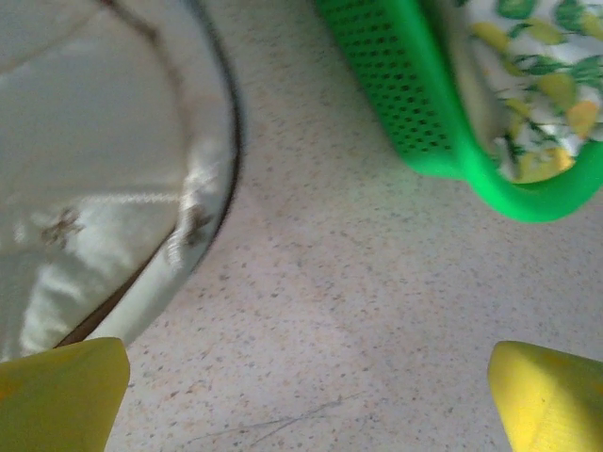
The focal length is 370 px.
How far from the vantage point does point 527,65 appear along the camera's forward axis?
0.593 ft

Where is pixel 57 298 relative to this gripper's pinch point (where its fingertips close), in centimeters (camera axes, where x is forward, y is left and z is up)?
(0.8, 6.9, 1.4)

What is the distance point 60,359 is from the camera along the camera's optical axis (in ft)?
0.257

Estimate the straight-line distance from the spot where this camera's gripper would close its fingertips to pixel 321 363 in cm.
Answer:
17.0

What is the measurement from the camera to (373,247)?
0.267 metres

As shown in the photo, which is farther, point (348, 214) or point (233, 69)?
point (348, 214)

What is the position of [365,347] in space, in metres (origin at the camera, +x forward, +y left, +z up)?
(0.265, -0.046, -0.088)

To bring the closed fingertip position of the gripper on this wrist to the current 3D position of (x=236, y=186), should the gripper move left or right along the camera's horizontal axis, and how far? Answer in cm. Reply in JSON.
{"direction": "left", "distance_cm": 2.2}

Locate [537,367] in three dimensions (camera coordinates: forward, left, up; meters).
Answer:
(0.075, -0.049, -0.029)

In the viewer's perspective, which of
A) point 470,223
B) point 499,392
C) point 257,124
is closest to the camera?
point 499,392

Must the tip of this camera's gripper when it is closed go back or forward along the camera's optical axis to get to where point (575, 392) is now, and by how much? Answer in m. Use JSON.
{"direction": "back", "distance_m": 0.028}

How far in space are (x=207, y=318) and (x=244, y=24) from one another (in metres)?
0.183

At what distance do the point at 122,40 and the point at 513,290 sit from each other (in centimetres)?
34.7

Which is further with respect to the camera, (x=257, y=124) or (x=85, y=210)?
(x=257, y=124)

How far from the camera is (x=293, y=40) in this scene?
24.0cm

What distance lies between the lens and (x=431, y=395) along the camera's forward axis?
29.0cm

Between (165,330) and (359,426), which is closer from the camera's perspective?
(165,330)

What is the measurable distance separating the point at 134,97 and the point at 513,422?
0.125 metres

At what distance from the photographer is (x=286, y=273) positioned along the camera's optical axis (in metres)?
0.241

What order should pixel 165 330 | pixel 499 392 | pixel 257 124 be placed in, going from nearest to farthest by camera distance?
pixel 499 392
pixel 165 330
pixel 257 124

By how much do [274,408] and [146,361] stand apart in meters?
0.088

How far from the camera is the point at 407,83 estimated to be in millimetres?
200

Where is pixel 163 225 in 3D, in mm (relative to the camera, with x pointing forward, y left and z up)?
(108, 41, 0)

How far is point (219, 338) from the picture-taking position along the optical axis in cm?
22.4

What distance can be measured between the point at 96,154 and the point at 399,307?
23.2 centimetres

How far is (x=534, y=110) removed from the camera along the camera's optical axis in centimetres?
19.3
